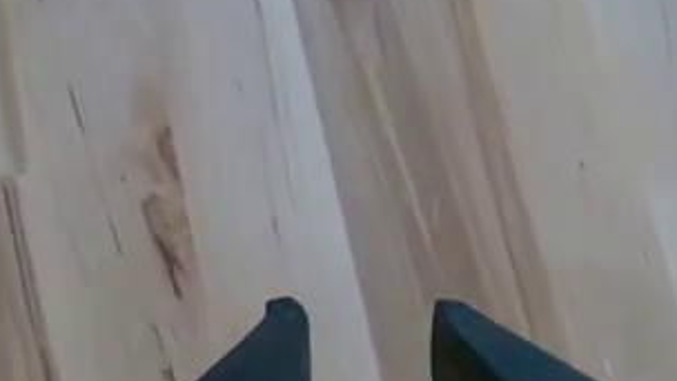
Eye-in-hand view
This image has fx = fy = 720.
Quick one: depth of point column 386, row 38? (in millimeters) Format: JSON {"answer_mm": 223}
If I'm looking through this camera, how far away is point column 143, row 21? (in millimeters) Format: JSON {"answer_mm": 222}
For the log: distance between point column 47, row 110 and point column 638, row 112? (in millimeters) Format: JSON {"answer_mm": 178}
Work out how far point column 47, row 110 is from the camera's viewpoint. (in millimeters) Format: JSON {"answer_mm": 216}
Checking: how far is point column 299, row 197 from my camera right now? (in millimeters) Format: JSON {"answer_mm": 213}
Give me the depth of point column 54, row 319. (in millimeters) Format: JSON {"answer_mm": 204}
depth of point column 638, row 112
(in millimeters) Format: JSON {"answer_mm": 220}
